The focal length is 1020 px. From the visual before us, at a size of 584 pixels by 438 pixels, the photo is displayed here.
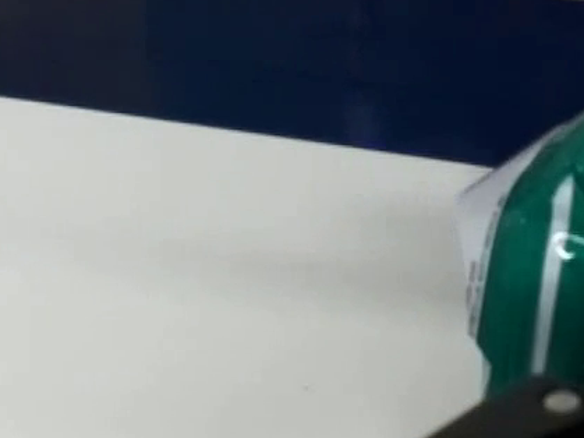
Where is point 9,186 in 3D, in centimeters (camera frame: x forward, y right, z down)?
(24.3, -6.0, -0.7)

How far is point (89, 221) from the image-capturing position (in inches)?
9.69

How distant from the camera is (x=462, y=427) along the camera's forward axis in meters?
0.11

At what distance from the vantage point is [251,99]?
228mm

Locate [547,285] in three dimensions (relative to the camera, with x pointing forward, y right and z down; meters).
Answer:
(0.149, 0.038, 0.010)

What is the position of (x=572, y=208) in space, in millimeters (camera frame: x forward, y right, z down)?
(144, 40, -2)

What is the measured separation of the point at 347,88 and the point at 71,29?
2.41 inches

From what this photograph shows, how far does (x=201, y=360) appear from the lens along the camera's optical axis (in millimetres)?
277

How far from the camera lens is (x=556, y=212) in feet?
0.48

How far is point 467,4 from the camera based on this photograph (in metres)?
0.26

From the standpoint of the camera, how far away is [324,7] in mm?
252

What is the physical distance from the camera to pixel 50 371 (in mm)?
289

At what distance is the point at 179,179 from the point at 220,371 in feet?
0.22

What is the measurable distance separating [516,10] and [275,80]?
6.8 centimetres

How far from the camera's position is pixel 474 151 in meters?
0.22

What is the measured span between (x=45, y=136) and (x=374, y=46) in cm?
7.4
